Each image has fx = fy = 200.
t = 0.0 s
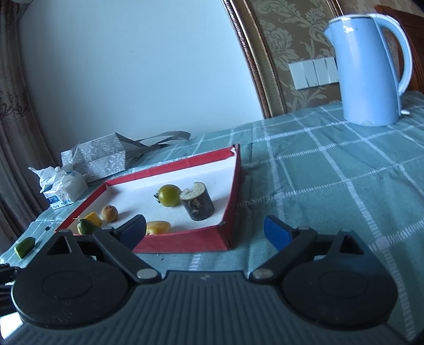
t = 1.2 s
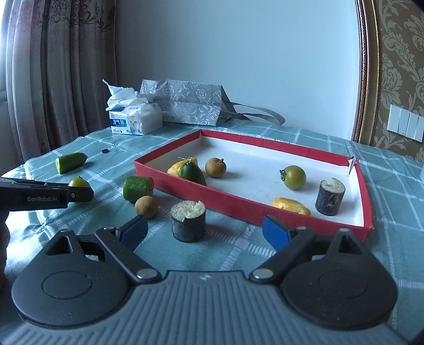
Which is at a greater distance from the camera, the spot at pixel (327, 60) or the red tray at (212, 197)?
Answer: The spot at pixel (327, 60).
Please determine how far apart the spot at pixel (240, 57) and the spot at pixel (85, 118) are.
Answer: 84.4 centimetres.
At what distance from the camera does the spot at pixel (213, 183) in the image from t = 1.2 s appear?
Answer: 28.4 centimetres.
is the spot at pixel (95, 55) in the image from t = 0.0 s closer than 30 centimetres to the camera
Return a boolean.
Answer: False
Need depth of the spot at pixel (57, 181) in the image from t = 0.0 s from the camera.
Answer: 47.9 centimetres.
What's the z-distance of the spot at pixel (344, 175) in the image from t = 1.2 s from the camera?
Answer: 28.5 centimetres.
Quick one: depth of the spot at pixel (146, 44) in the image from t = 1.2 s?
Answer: 88.4 centimetres.
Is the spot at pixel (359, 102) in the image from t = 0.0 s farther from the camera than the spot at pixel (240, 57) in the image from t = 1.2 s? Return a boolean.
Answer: False
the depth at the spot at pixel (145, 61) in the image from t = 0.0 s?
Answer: 69.8 centimetres.
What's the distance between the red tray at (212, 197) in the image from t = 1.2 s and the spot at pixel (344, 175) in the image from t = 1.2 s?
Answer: 24.7 centimetres.
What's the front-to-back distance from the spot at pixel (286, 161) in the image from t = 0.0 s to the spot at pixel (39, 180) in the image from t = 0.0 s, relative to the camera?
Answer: 53.8 centimetres.
